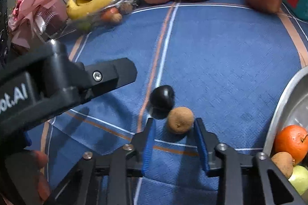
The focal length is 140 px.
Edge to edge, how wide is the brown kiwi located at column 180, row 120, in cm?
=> About 2.5cm, judging by the image.
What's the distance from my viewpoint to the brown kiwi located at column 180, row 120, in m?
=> 0.119m or so.
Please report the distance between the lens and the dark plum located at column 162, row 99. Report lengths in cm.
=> It's about 13.2cm away.
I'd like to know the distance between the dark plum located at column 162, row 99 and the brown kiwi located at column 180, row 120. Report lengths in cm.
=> About 2.8cm apart.
